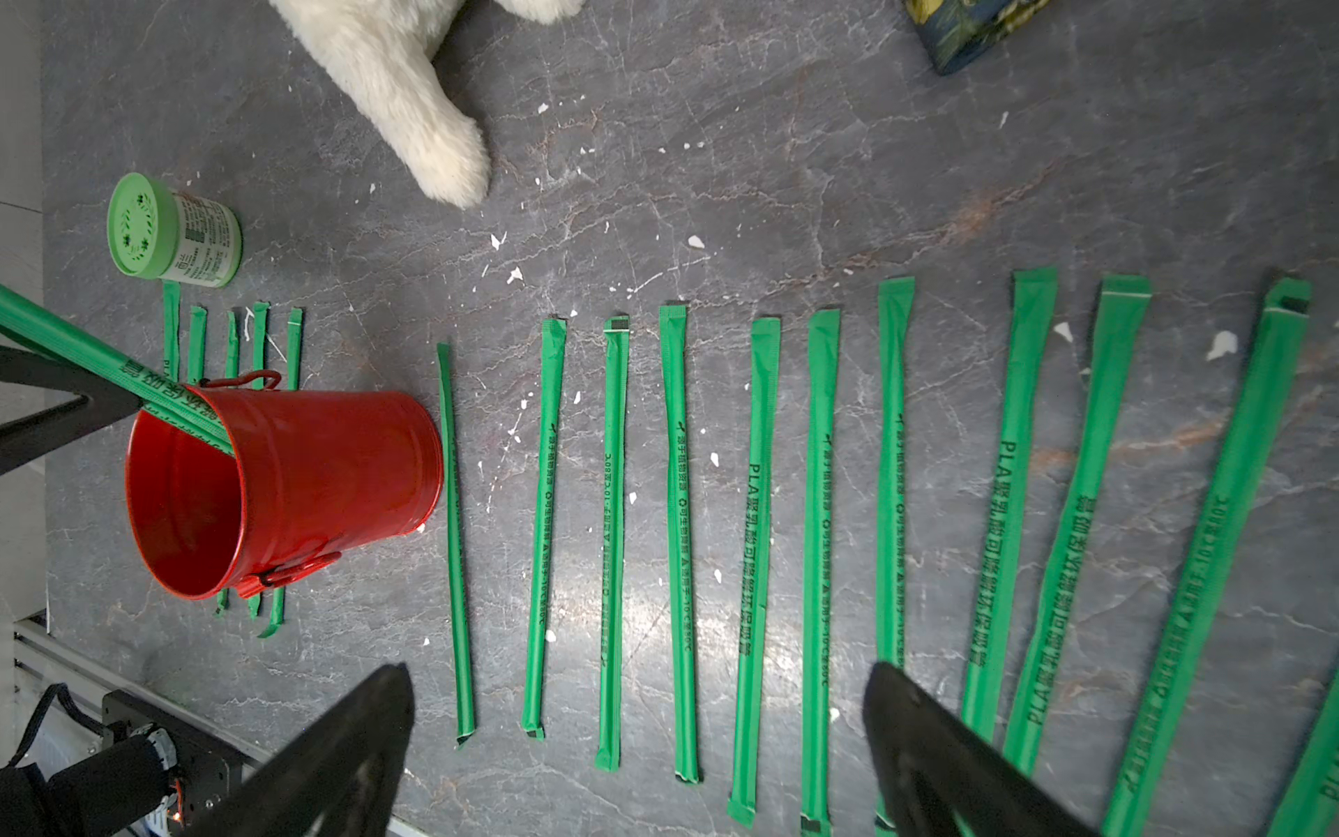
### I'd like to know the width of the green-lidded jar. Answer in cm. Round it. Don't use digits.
six centimetres

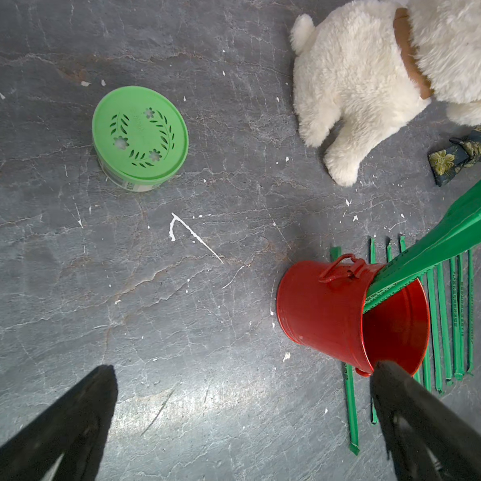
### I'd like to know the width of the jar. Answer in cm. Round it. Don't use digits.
seven centimetres

